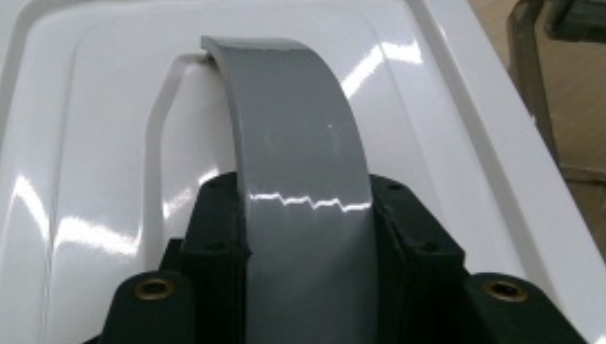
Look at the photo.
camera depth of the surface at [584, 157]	39.3 centimeters
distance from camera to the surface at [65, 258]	11.0 centimeters
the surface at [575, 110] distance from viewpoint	39.1 centimeters
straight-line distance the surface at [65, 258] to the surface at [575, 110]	39.1 centimeters
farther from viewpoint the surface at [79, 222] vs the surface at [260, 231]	The surface at [79, 222]
